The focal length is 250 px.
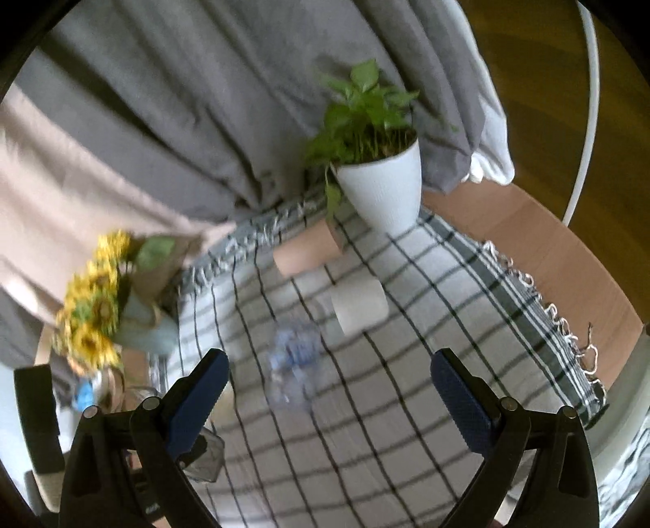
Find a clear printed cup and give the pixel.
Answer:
(293, 358)

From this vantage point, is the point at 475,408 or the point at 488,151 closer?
the point at 475,408

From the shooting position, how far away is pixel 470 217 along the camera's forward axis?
0.382 meters

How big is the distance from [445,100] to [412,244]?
24.5cm

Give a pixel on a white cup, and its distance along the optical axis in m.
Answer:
[360, 305], 0.305 m

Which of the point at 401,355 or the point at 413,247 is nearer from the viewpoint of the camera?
the point at 401,355

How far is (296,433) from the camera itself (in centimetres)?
29.3

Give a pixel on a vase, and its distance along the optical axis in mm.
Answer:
(148, 329), 397 mm

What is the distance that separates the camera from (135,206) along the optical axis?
39.6 cm

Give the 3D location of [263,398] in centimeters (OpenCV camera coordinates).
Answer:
(-9.8, 18.1, 33.8)

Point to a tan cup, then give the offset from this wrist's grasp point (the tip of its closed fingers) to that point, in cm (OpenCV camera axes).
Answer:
(307, 252), offset (-3.5, -7.9, 26.8)

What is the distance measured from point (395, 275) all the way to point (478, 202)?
0.747 feet

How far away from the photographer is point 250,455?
29.0cm

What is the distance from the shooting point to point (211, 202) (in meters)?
0.439

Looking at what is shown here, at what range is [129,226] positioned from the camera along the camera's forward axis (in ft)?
1.245

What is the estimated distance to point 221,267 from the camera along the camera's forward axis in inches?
20.57

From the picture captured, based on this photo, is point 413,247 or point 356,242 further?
point 356,242

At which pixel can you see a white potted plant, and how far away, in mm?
(382, 191), 333 mm

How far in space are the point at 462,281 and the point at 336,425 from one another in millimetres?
264

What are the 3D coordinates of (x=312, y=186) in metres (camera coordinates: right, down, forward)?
(-0.034, -0.196, 0.505)

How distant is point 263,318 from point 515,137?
56.9 cm

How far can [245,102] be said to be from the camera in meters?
0.290
